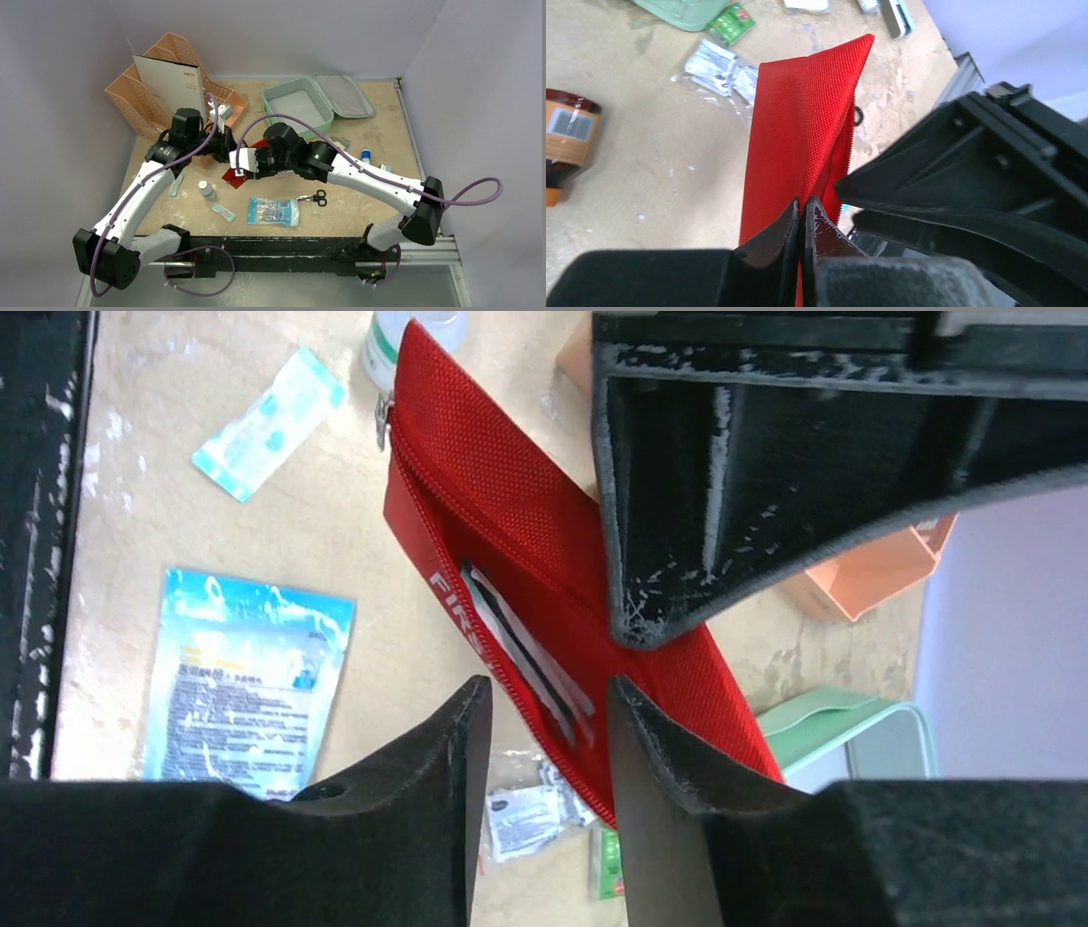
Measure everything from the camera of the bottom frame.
Prompt: Any idea how far the spot at pixel (376, 770) is from the pouch located at (539, 556)? No need to be exact.
Response: 0.08 meters

Prompt: From the camera, how far is the pouch located at (539, 556)? No need to be exact.
Response: 0.15 meters

Prompt: I'd like the distance from the camera to the spot at pixel (201, 648). No need to be exact.
Response: 0.29 meters

